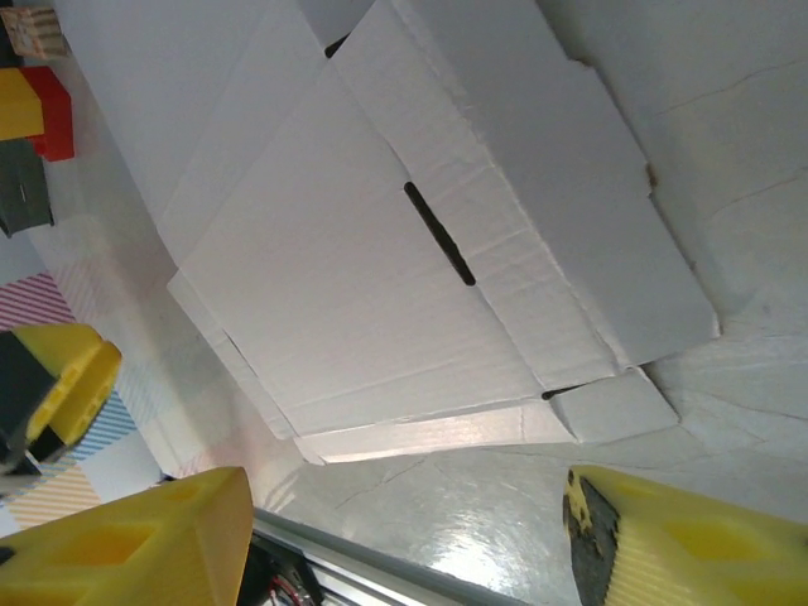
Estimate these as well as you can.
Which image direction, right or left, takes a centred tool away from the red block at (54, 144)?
right
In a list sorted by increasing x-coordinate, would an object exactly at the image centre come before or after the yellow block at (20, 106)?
after
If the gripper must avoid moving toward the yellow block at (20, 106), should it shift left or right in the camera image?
right
